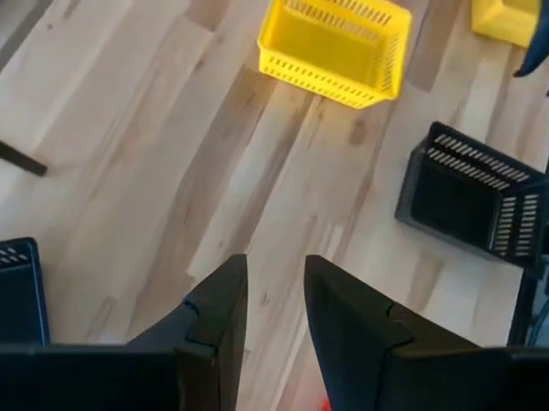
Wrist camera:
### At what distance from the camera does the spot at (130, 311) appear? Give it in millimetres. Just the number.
330

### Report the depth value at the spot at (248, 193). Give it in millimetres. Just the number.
384

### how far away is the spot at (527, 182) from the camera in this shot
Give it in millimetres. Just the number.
438

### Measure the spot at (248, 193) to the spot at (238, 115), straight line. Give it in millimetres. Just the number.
86

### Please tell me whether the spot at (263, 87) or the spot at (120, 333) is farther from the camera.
spot at (263, 87)

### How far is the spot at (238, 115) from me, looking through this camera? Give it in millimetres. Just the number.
398

